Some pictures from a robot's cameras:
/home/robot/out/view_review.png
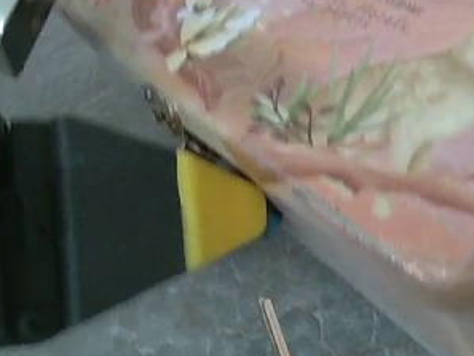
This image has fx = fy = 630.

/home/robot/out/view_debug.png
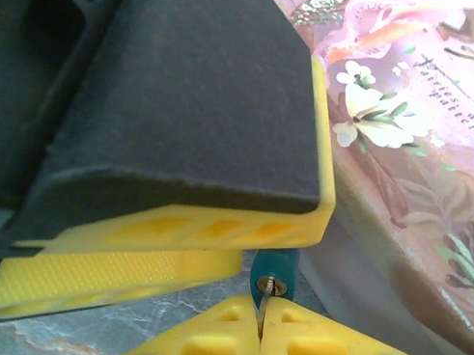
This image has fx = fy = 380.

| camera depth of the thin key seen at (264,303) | 9 centimetres. |
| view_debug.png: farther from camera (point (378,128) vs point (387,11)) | Point (387,11). |
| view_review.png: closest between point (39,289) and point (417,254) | Point (417,254). |
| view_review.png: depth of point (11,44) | 20 centimetres. |
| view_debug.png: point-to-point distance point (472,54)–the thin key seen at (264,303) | 12 centimetres. |
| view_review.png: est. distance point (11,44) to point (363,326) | 16 centimetres. |
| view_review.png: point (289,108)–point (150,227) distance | 5 centimetres. |
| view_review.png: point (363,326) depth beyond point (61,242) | 6 centimetres. |
